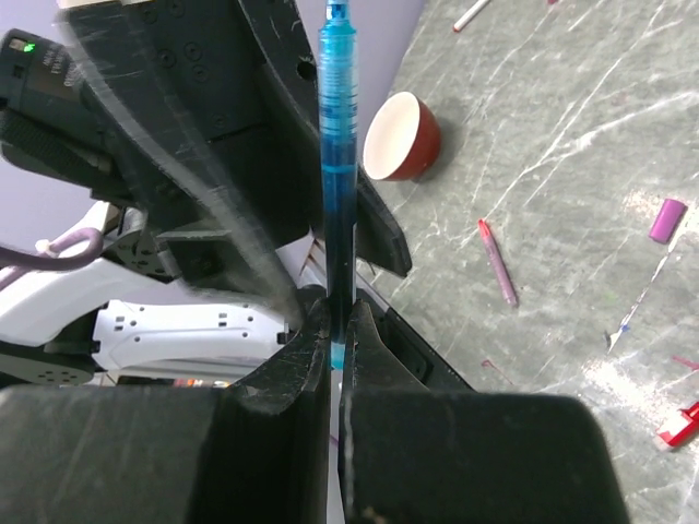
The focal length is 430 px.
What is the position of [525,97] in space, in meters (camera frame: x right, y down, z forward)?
(0.182, -0.176, 0.462)

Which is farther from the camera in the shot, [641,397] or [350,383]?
[641,397]

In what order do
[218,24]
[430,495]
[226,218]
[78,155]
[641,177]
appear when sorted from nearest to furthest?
[430,495], [226,218], [218,24], [78,155], [641,177]

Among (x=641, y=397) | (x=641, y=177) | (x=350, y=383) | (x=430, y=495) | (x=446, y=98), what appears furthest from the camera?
(x=446, y=98)

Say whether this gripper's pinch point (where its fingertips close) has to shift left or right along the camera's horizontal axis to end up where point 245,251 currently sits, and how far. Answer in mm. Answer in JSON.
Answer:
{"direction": "left", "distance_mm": 26}

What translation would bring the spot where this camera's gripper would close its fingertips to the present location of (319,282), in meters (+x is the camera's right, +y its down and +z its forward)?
(-0.062, 0.021, 0.611)

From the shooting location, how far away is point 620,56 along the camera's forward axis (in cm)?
38.0

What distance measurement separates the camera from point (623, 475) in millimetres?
307

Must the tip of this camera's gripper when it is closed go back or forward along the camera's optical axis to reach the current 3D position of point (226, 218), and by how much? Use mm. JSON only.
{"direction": "back", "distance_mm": 24}

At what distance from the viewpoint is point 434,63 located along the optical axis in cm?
61.8

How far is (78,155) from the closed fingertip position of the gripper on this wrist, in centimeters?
16.5

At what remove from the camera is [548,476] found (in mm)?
30

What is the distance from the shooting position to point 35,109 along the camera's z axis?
19.6cm

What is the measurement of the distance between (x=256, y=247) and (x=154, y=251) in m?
0.194

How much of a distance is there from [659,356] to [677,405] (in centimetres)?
3.4

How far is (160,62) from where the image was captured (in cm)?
14.9

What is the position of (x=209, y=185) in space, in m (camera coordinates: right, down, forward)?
(-0.044, -0.022, 0.126)

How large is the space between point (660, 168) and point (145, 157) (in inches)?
14.26

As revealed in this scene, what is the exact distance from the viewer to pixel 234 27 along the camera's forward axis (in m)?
0.158

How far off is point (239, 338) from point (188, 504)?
45.2cm

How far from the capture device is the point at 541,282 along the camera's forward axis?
15.65 inches

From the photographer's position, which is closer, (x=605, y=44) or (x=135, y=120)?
(x=135, y=120)

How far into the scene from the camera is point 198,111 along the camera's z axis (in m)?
0.159

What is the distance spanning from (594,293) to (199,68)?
1.105ft

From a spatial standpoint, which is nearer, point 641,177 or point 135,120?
point 135,120

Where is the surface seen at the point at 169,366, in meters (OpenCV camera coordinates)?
(-0.221, 0.126, 0.504)

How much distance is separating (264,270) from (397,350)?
0.445 meters
